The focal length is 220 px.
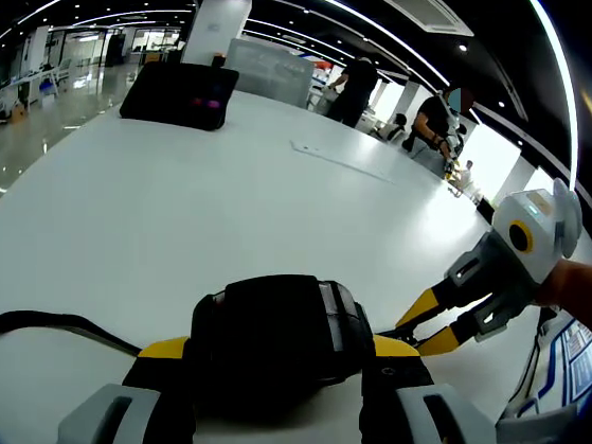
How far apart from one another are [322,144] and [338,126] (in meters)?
0.46

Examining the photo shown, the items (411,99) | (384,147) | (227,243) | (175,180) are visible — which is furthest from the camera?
(411,99)

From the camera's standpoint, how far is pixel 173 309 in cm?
13.4

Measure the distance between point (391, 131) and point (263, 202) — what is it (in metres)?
3.33

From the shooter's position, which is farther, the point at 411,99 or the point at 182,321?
the point at 411,99

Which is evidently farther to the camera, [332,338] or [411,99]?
[411,99]

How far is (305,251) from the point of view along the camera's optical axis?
9.28 inches

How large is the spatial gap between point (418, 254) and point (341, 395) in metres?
0.28

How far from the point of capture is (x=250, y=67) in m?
0.88

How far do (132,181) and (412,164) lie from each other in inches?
48.84

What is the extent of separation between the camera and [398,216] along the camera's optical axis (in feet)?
1.37

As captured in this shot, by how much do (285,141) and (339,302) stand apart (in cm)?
46.0

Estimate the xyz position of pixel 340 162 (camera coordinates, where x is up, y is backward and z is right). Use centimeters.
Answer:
(14.3, -51.9, 10.7)

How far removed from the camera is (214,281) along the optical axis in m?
0.17

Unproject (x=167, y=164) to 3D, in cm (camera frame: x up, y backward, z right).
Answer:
(8.1, -26.3, -17.2)

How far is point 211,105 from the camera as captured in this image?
0.38m

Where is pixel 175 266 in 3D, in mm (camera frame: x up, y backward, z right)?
(-35, -162, -98)

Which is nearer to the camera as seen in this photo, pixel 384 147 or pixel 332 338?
pixel 332 338

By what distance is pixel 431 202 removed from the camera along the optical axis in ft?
2.12

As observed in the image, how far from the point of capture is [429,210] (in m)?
0.57

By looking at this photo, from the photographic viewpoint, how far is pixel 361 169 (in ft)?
1.81

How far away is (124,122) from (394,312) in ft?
1.83

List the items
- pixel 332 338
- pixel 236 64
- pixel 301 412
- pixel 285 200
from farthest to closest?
pixel 236 64 > pixel 285 200 > pixel 301 412 > pixel 332 338
